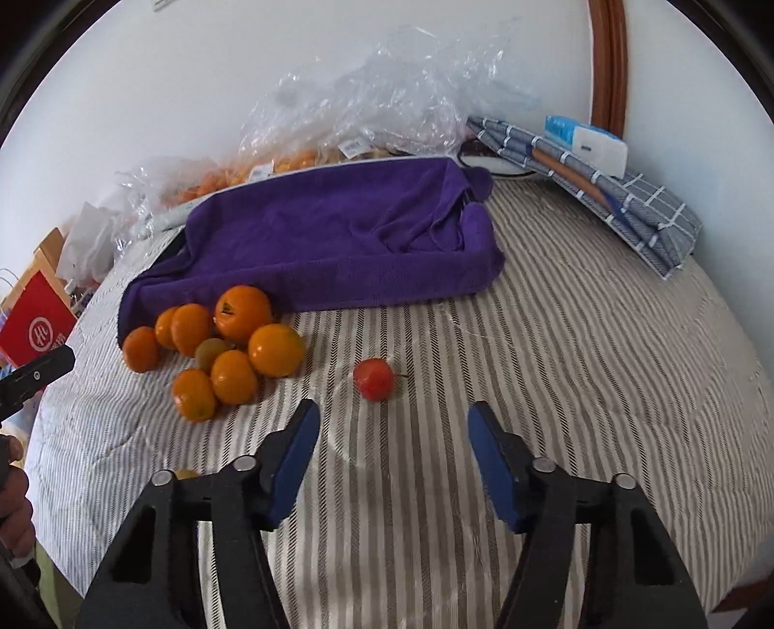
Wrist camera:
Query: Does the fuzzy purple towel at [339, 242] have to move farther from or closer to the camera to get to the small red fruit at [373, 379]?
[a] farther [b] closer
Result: b
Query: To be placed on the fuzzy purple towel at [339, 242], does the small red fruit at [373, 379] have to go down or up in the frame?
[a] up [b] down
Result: a
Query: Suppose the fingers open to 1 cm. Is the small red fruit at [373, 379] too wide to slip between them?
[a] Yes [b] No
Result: a
